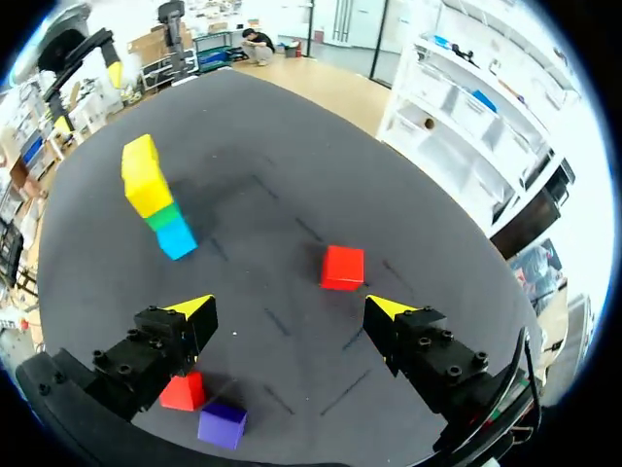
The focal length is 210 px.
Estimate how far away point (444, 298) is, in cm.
17.5
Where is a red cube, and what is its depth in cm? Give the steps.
Location: (343, 269)
Endpoints: (323, 266), (365, 271)
Size in pixels = √((365 - 323)² + (271 - 266)²) = 42 px
Real size ≈ 3.5 cm
Distance = focal length × real size / size in pixels = 210 × 3.5 / 42 = 17.5 cm
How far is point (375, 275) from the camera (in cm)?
18.9
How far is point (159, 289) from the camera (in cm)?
16.6
